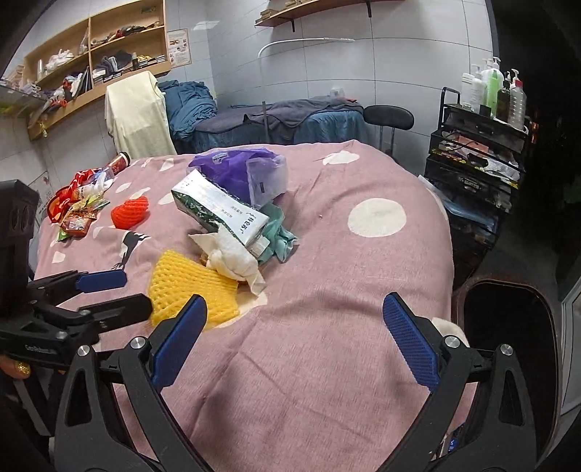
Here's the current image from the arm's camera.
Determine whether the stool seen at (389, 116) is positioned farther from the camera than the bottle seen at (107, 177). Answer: Yep.
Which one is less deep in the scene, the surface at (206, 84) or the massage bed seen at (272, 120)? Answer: massage bed seen at (272, 120)
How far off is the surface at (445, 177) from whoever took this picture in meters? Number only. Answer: 0.571
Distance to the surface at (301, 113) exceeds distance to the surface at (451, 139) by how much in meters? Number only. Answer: 0.372
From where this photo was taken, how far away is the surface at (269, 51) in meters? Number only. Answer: 1.509
